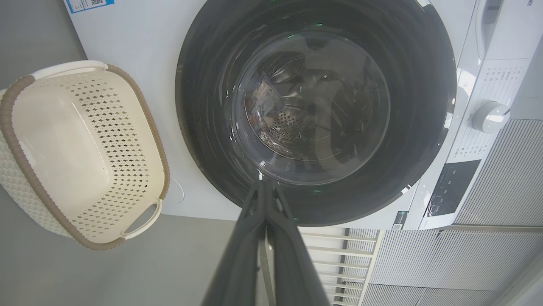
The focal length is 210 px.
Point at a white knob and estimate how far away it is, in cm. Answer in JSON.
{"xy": [491, 116], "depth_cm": 32.5}
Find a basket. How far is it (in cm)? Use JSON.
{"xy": [83, 175], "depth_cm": 41.9}
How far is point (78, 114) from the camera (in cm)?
40.7
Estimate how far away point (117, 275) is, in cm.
48.5
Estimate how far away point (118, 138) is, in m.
0.44
